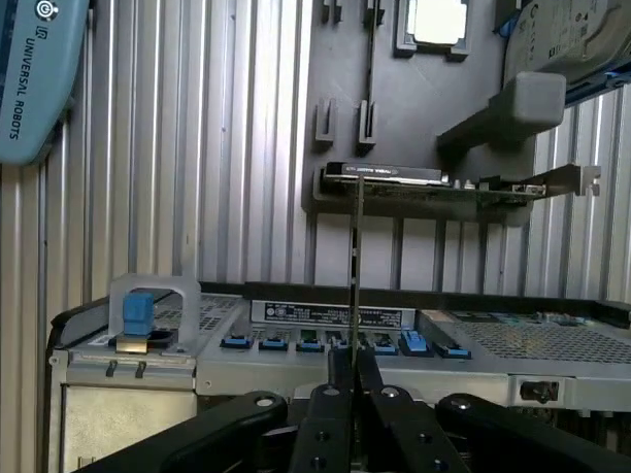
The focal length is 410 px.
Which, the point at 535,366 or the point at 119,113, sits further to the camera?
the point at 119,113

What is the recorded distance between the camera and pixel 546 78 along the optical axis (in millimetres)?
223

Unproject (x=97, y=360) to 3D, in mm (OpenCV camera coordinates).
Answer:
(-108, 61, 199)

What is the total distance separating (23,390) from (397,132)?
40.7cm

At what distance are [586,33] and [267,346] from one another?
0.901 ft

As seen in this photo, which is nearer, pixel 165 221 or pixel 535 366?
pixel 535 366

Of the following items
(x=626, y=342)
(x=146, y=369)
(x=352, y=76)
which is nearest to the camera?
(x=146, y=369)

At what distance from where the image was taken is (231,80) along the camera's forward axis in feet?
1.185

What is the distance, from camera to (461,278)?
0.374 m

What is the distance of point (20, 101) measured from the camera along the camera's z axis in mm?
318

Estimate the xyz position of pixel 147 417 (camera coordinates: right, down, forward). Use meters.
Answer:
(-0.084, 0.091, 0.201)

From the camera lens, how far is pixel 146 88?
359 mm

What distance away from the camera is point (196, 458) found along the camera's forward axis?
3.27 inches

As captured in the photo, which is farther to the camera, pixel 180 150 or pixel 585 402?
pixel 180 150

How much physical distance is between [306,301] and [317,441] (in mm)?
271

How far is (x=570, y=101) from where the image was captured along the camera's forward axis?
10.90 inches

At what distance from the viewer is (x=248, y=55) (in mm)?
361

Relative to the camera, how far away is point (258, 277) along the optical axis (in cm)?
36.6

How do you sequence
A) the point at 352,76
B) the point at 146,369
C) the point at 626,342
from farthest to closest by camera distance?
the point at 352,76 → the point at 626,342 → the point at 146,369

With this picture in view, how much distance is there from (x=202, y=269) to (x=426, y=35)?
0.279m

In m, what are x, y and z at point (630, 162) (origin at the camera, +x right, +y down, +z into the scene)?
(0.296, -0.070, 0.377)

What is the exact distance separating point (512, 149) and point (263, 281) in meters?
0.254

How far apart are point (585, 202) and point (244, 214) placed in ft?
1.037
